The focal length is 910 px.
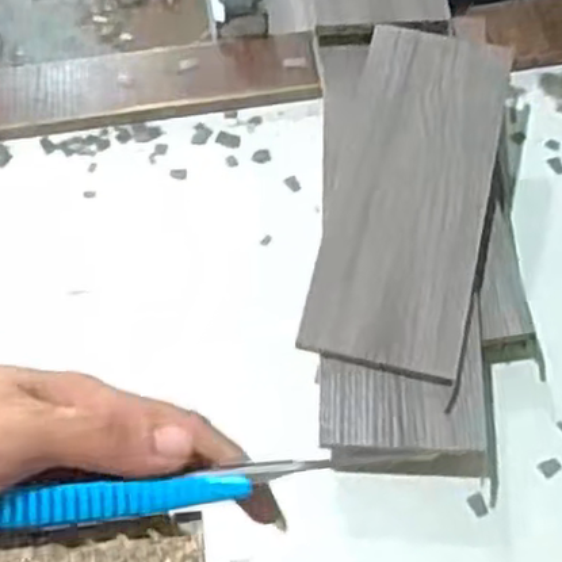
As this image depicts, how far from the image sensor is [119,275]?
0.733 m

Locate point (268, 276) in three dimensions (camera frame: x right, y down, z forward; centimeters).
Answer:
(-1.0, -0.3, 73.4)

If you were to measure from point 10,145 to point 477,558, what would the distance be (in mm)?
508

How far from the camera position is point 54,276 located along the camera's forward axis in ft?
2.394

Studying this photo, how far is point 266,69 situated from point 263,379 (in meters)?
0.286

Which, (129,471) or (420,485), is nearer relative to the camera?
(129,471)

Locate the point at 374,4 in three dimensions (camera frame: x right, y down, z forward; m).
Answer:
(0.084, -0.249, 0.832)

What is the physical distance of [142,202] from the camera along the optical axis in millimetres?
769

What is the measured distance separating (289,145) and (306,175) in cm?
3.2

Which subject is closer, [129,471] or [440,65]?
[129,471]

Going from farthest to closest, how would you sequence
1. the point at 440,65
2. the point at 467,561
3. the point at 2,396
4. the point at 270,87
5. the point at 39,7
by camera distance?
the point at 39,7, the point at 270,87, the point at 440,65, the point at 467,561, the point at 2,396

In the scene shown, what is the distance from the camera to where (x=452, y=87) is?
0.722m

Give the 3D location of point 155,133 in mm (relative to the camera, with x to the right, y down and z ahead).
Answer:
(-110, -129, 796)

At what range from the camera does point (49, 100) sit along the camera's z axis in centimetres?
79.1

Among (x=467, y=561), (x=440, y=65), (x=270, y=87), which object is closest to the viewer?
(x=467, y=561)

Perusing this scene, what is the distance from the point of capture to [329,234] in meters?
0.689

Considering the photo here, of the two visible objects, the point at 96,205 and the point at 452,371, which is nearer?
the point at 452,371

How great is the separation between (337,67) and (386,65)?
0.145ft

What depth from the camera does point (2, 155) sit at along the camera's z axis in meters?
0.781

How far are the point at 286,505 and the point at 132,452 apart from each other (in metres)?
0.339

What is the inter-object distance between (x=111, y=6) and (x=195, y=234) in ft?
4.312

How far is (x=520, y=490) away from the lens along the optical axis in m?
0.647

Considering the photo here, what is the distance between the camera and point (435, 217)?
676 millimetres
